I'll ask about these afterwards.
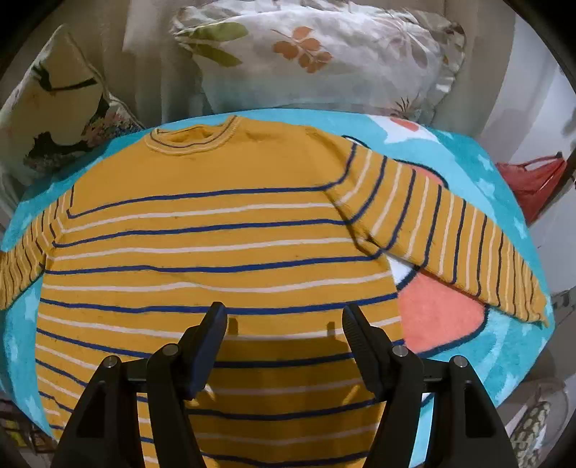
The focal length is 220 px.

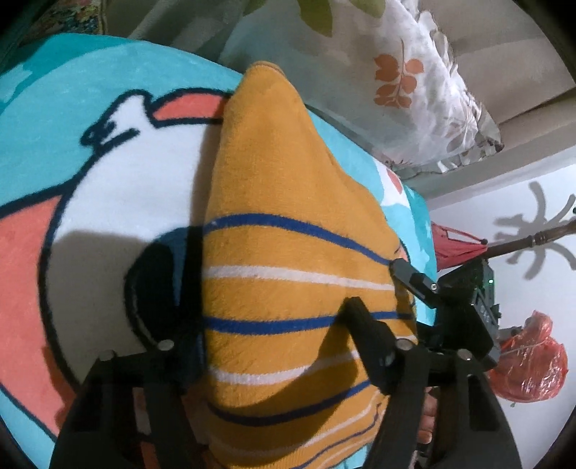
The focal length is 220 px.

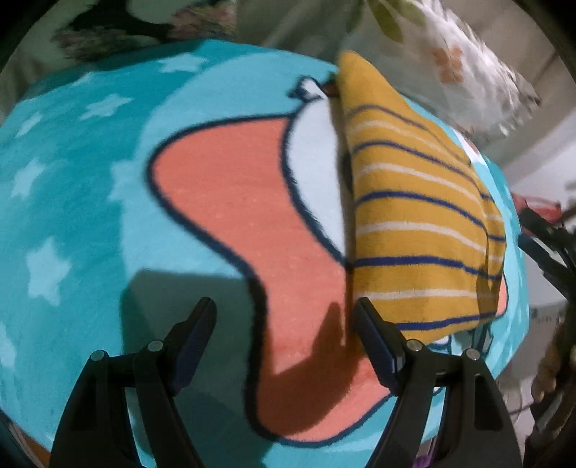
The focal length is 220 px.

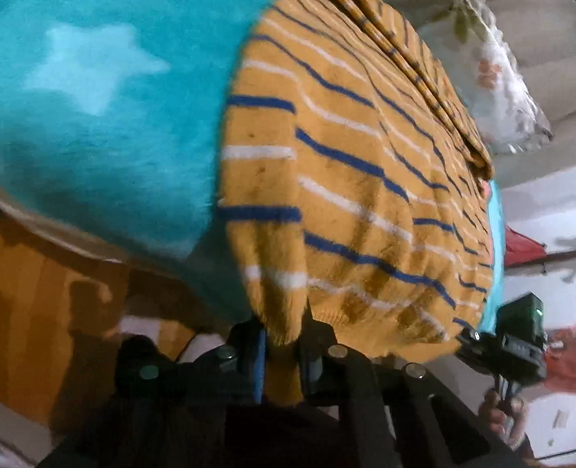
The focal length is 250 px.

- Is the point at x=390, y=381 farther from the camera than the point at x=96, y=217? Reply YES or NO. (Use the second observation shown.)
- NO
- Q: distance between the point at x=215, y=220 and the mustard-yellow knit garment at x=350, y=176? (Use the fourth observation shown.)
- about 2.5 inches
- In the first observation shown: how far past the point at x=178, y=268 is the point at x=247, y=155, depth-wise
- about 2.6 inches
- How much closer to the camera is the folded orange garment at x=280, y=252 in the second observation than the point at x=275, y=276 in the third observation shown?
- 1.9 inches
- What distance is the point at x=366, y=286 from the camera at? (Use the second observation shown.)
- about 5.0 inches
